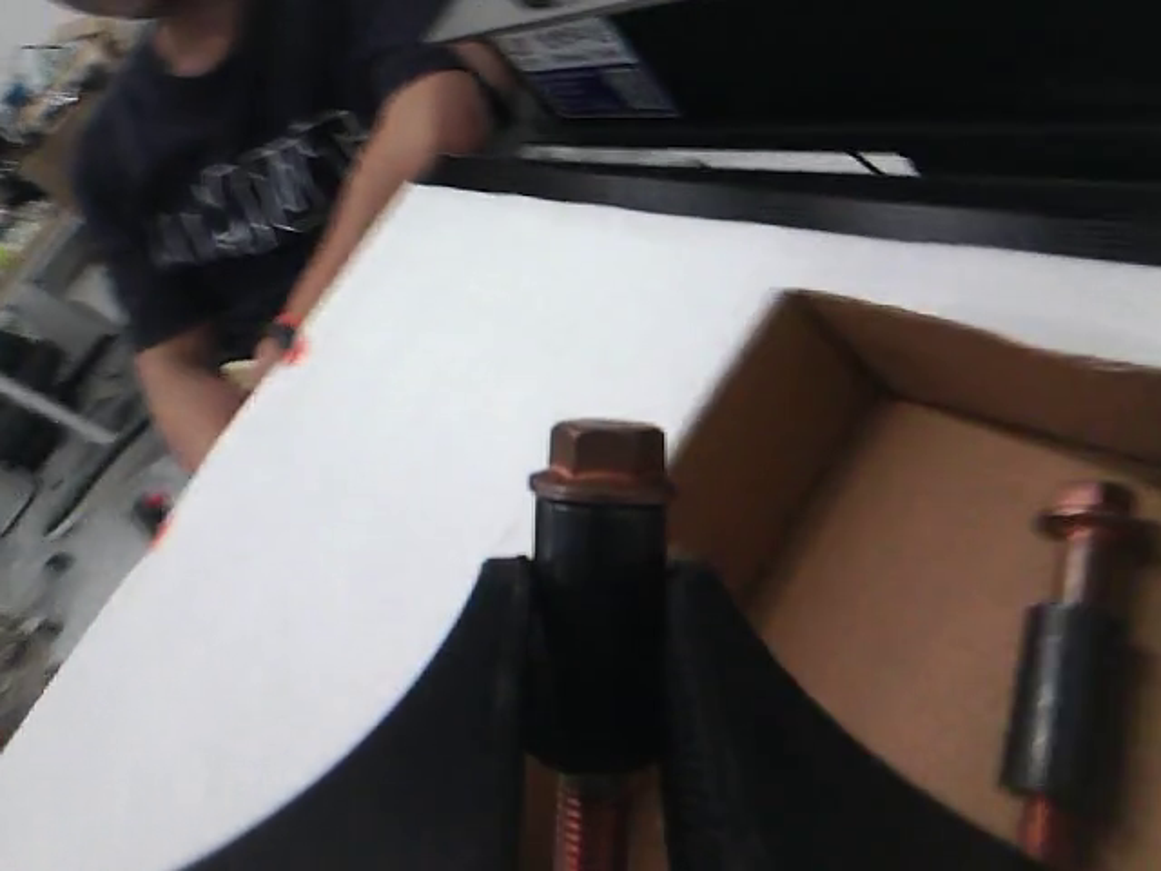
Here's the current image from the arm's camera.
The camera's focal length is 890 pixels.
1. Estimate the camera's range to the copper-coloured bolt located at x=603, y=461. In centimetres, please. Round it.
about 11 centimetres
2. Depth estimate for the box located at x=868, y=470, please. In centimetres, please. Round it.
about 26 centimetres
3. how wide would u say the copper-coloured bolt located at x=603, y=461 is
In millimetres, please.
about 14 millimetres
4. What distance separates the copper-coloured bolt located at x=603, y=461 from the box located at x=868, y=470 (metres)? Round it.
about 0.17 metres
